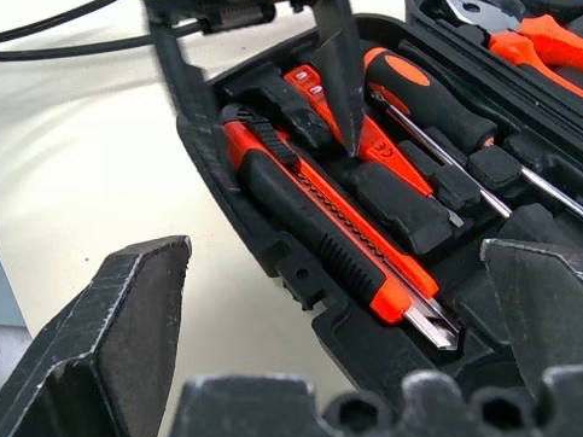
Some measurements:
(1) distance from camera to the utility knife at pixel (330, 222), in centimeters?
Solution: 18.9 centimeters
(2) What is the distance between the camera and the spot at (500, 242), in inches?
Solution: 3.7 inches
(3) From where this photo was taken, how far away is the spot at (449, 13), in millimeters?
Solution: 272 millimeters
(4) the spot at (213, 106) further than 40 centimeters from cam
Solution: no
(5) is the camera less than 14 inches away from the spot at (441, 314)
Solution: yes
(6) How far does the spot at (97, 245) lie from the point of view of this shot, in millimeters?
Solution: 222 millimeters
